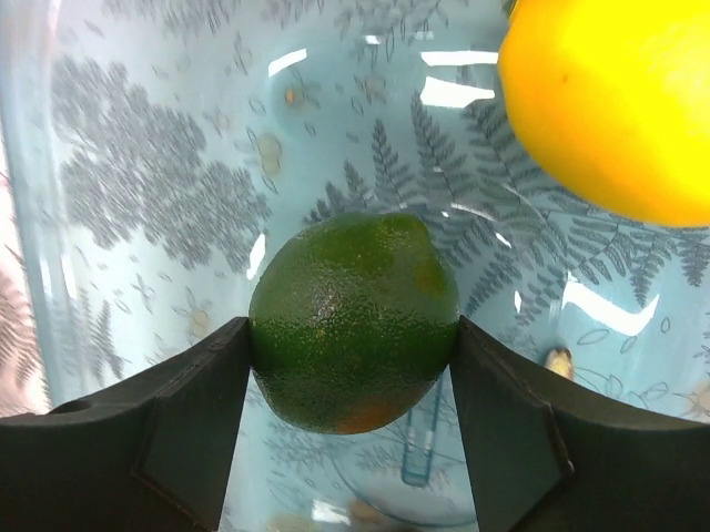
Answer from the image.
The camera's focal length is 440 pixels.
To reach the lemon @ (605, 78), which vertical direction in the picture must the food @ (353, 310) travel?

up

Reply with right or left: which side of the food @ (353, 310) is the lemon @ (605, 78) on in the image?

right

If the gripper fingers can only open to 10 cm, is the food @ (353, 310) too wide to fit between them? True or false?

False

